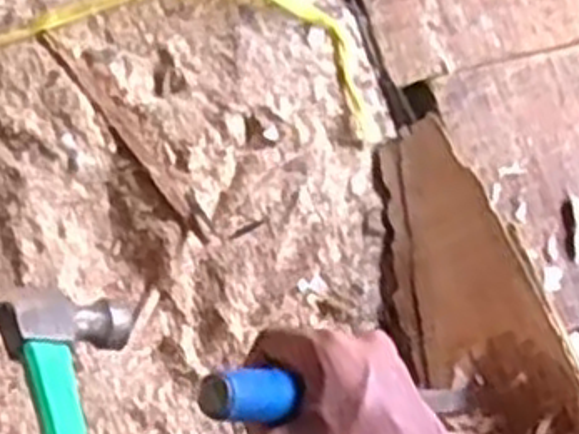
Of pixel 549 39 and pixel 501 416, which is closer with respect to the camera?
pixel 501 416

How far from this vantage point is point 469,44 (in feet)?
2.531

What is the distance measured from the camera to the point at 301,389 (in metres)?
0.509

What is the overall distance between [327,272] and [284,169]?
7.5 centimetres

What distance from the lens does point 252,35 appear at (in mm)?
752

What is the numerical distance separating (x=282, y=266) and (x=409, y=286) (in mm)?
81

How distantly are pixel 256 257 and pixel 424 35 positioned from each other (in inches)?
7.76

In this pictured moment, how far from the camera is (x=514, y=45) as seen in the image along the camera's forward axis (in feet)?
2.538

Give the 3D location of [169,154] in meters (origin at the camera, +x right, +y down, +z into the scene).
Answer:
(-0.081, -0.042, 0.733)

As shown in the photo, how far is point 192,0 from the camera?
2.503 ft

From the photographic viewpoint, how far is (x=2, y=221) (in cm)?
71.2

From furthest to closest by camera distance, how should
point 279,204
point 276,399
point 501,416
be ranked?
point 279,204
point 501,416
point 276,399

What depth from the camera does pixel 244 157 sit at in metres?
0.732

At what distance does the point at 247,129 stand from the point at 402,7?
14.0 cm

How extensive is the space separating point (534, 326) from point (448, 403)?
6.8 cm

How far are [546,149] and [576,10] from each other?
11.0 centimetres

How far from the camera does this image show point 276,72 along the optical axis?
0.747 m

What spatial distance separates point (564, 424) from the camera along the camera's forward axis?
0.627 meters

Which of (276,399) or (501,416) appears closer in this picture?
(276,399)

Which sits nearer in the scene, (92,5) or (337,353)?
(337,353)

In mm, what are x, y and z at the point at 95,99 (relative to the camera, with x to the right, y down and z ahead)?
(-131, -80, 735)

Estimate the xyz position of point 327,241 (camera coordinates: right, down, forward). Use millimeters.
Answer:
(24, 16, 714)

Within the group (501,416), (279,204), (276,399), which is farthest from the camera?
(279,204)
